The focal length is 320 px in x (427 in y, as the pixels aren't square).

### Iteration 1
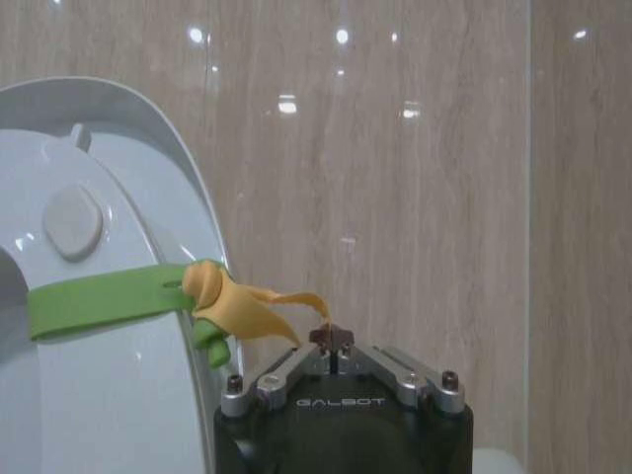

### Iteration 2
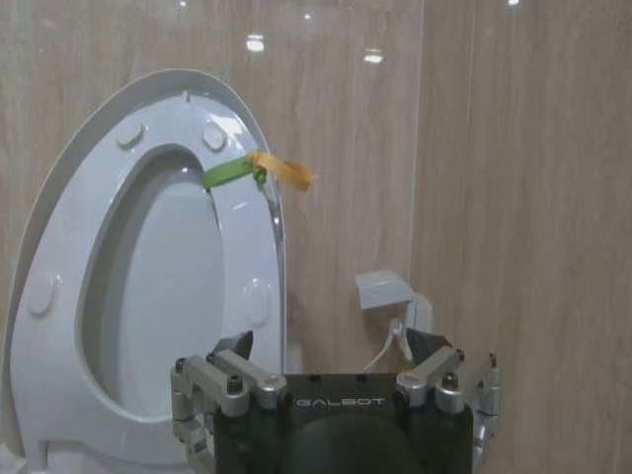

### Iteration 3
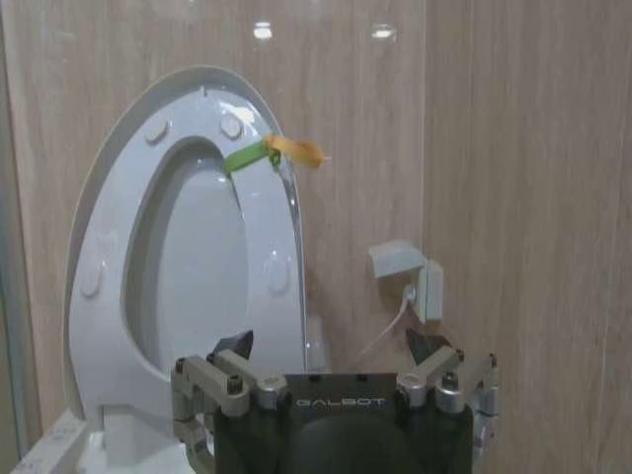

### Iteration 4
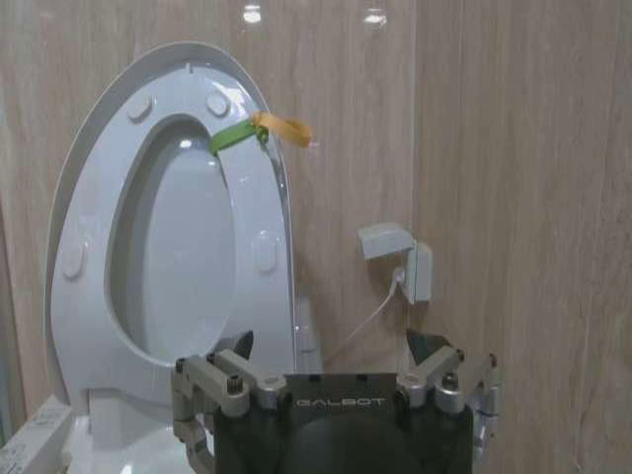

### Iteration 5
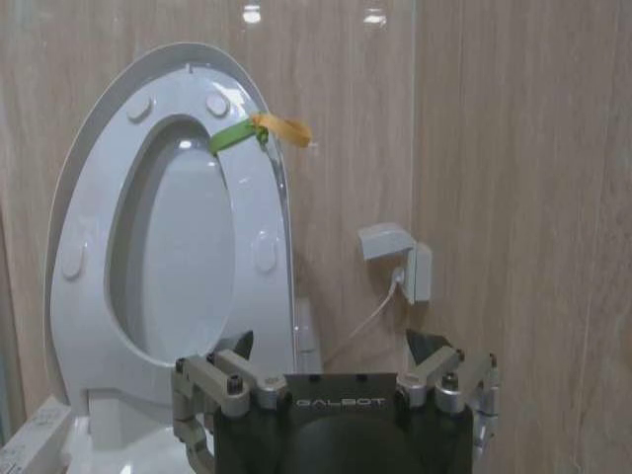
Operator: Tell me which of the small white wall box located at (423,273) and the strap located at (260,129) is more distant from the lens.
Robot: small white wall box
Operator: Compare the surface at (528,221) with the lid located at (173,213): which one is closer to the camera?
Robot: surface at (528,221)
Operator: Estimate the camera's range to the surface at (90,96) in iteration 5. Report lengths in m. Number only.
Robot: 0.77
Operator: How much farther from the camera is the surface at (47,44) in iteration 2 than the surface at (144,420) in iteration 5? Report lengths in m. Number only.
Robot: 0.21
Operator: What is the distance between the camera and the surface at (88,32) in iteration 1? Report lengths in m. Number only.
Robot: 0.49
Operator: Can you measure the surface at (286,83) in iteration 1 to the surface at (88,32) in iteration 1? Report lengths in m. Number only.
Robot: 0.32
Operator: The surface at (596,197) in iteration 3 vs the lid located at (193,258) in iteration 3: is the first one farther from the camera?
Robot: no
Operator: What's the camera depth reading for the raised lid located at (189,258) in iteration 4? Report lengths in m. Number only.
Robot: 0.55
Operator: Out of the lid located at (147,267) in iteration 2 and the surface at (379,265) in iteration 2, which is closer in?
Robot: lid located at (147,267) in iteration 2
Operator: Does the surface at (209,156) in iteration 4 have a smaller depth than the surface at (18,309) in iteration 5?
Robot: yes
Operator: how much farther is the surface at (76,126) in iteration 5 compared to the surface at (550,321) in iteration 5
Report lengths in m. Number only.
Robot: 0.40
